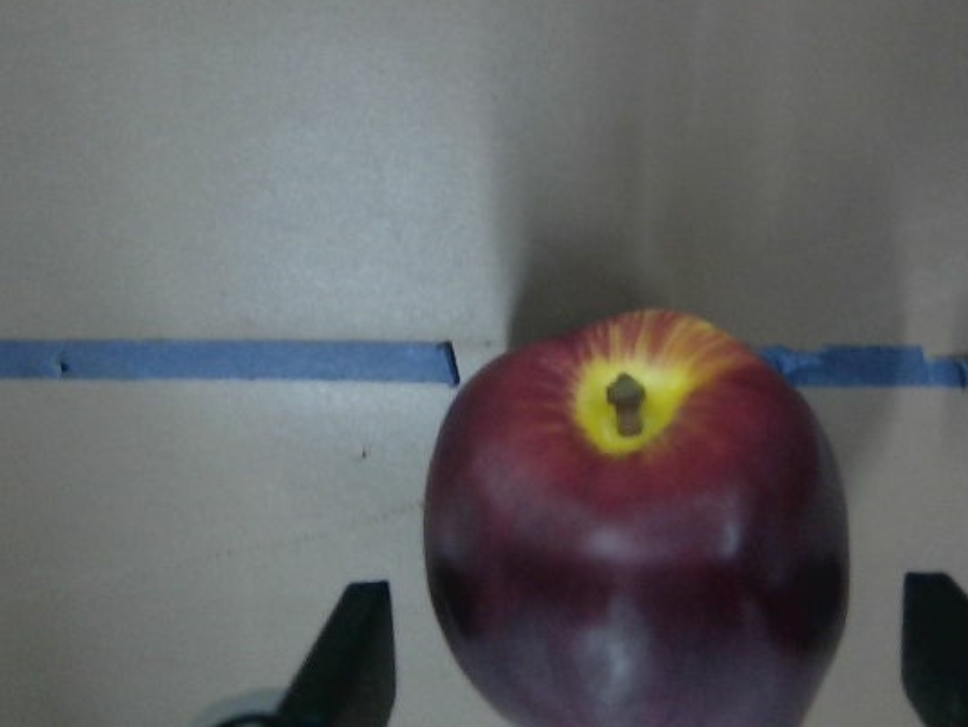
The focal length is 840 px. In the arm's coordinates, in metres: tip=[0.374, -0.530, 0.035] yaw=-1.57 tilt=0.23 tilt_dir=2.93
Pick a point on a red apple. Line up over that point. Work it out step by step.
Red apple: at (639, 565)
Going straight down, the gripper lands at: (640, 499)
Offset right in the image ≈ -0.001 m
Offset up in the image ≈ 0.031 m, ignoring height (the point only appears below the landing spot because of the viewpoint)
Image right, in the arm's axes = (cos(yaw), sin(yaw)) = (cos(-1.57), sin(-1.57)) = (0.001, -1.000)
Image up, in the arm's axes = (-sin(yaw), cos(yaw)) = (1.000, 0.001)
Move = offset right × image right + offset up × image up = -0.001 × (0.001, -1.000) + 0.031 × (1.000, 0.001) = (0.031, 0.001) m
New position = tip + move = (0.374, -0.530) + (0.031, 0.001) = (0.405, -0.529) m
Length of the move = √(0.031² + 0.001²) = 0.031 m
Lined up before the move (within 0.02 m)? 0.031 ≥ 0.02, so no
